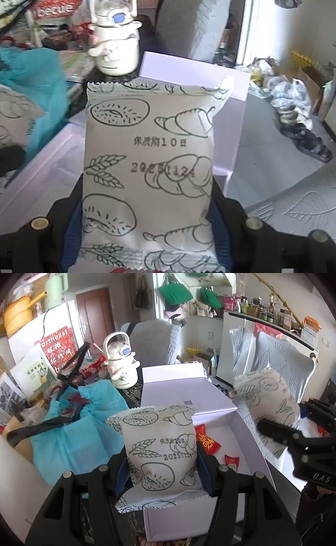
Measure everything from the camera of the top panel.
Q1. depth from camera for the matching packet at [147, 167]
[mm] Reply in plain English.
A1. Its depth is about 89 mm.

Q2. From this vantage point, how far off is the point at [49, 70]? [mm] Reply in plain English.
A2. That's 290 mm.

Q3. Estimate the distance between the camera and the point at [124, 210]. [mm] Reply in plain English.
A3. The depth is 85 mm.

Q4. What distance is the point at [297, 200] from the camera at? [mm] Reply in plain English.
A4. I'd estimate 579 mm.

